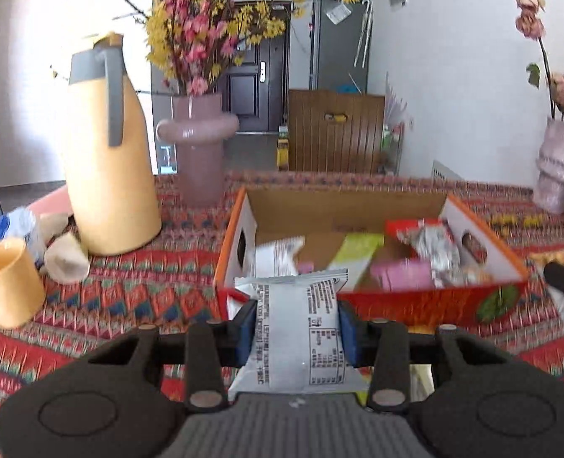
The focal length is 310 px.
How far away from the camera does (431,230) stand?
41.2 centimetres

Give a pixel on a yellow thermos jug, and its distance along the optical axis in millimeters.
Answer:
(110,153), 354 millimeters

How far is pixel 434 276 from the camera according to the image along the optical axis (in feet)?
1.041

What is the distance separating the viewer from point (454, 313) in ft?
0.895

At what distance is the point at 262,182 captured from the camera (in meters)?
0.682

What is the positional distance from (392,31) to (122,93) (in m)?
2.474

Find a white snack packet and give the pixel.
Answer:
[298, 329]

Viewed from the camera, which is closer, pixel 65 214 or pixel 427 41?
pixel 65 214

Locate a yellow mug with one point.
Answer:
(3, 283)

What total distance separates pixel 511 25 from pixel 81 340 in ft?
4.875

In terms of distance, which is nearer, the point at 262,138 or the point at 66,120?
the point at 66,120

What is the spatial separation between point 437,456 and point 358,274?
0.309 m

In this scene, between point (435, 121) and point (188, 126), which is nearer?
point (188, 126)

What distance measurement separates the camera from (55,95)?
229.7 cm

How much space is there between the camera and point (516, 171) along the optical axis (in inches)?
35.39

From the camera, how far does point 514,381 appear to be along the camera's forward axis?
0.051 m

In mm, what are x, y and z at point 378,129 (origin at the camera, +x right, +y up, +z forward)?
(393, 409, 1198)

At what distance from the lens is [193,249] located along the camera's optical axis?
43.5 cm

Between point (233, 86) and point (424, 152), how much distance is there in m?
3.626

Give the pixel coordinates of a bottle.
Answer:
(9, 224)

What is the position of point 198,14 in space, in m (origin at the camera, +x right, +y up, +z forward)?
(-0.120, 0.297, 0.347)
